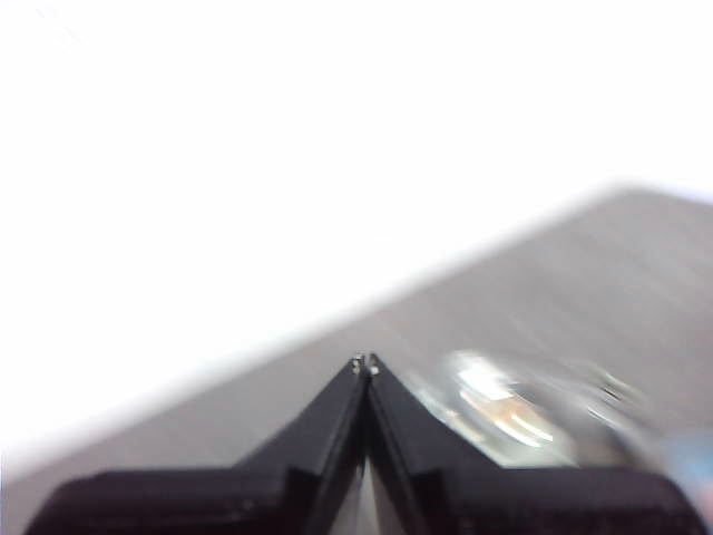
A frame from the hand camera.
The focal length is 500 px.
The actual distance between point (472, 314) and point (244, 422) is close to 398 millimeters.
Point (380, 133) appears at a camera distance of 848 millimeters.
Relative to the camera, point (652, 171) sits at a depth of 1221 millimeters.
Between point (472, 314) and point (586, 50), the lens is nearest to point (472, 314).
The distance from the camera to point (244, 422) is 727 millimeters.
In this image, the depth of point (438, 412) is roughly 484 millimeters.
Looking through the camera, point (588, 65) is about 1009 millimeters away.
